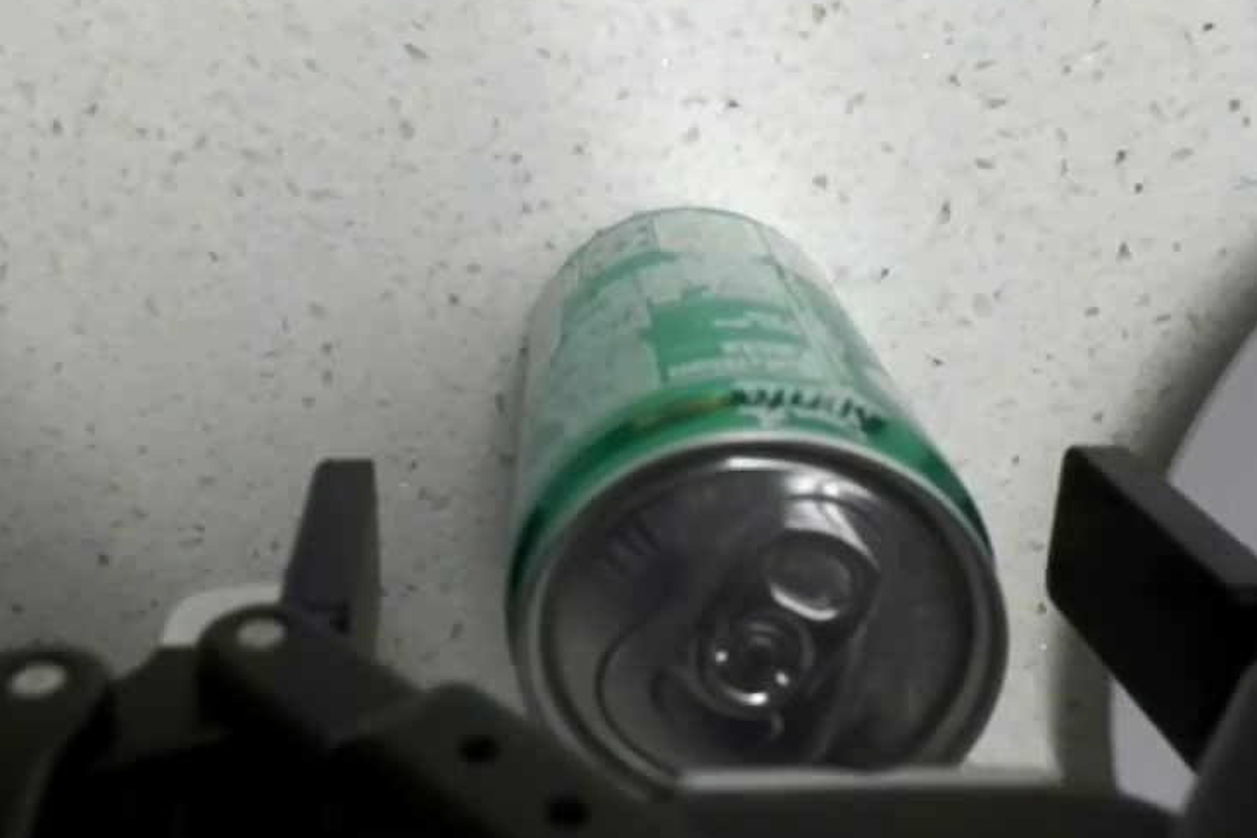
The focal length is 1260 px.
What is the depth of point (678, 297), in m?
0.174
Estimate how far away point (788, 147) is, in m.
0.223
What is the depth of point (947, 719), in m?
0.143
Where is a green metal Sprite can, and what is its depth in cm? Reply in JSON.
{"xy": [754, 602], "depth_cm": 13.8}
